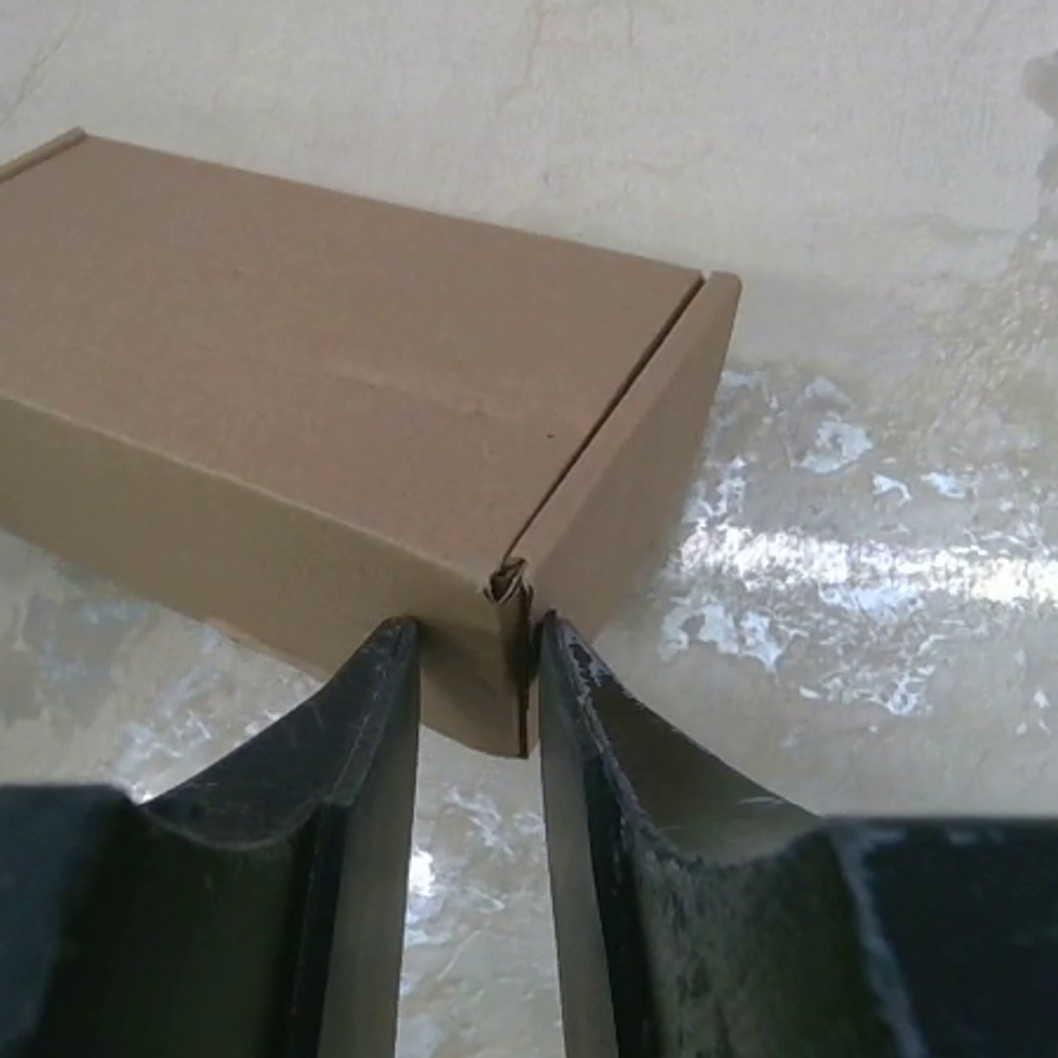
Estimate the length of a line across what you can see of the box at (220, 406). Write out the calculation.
True span: about 9.9 cm
Opposite edges: (136, 592), (321, 188)
Span in the image = sqrt((321 - 136)^2 + (592 - 188)^2) = 444 px
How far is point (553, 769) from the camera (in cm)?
12.2
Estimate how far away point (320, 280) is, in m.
0.186
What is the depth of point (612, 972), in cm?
6.8
